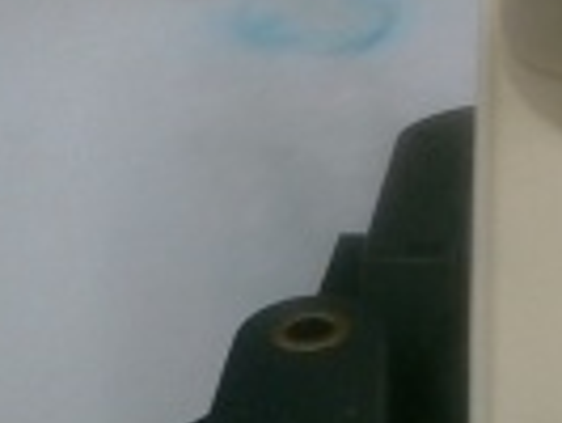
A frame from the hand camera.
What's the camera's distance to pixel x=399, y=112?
26.2 centimetres

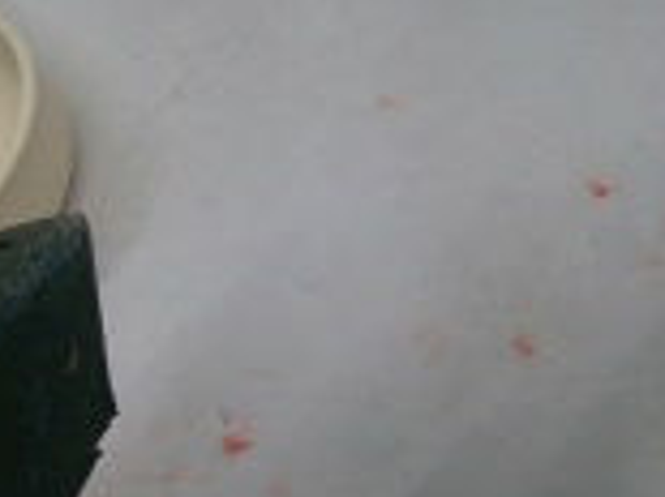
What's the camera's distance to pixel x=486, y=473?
12.8 centimetres

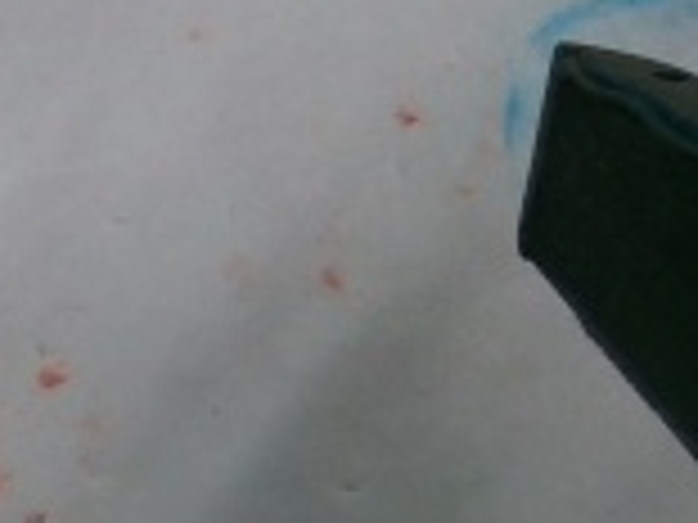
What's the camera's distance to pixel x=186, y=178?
16.0 centimetres

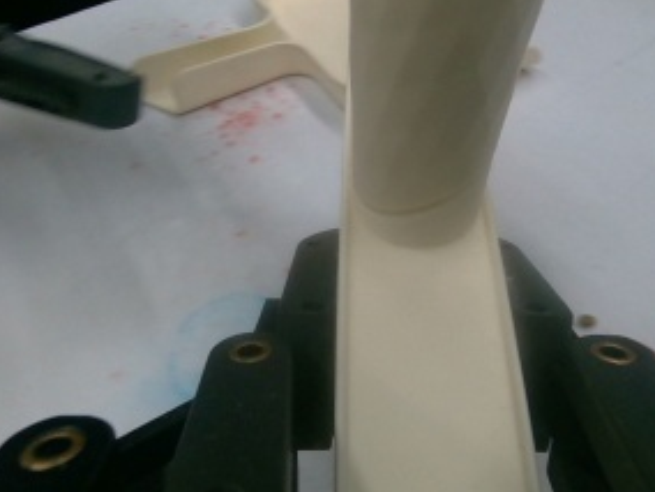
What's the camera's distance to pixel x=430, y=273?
8.4 centimetres

